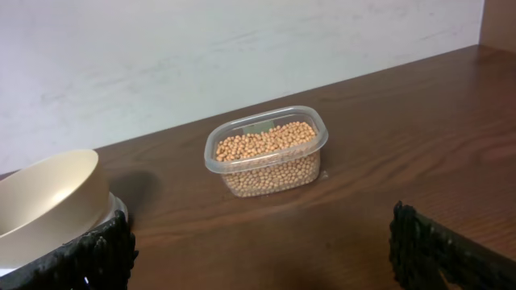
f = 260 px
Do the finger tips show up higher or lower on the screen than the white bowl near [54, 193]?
lower

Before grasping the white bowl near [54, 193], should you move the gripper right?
no

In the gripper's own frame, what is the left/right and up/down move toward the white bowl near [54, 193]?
11.8 in left / 6.2 in down

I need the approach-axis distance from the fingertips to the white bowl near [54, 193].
approx. 9.7 in

